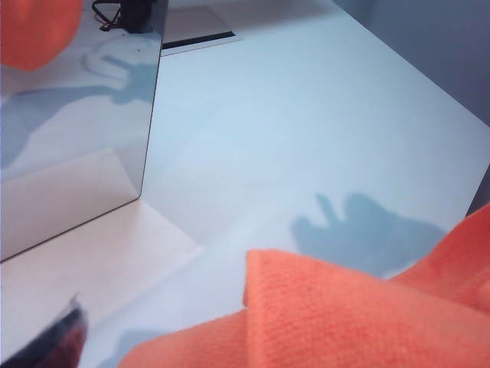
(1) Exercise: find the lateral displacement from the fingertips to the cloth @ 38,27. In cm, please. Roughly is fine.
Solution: 11 centimetres to the left, roughly.
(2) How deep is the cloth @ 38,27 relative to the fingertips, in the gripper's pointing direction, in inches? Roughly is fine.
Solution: 6 inches forward.
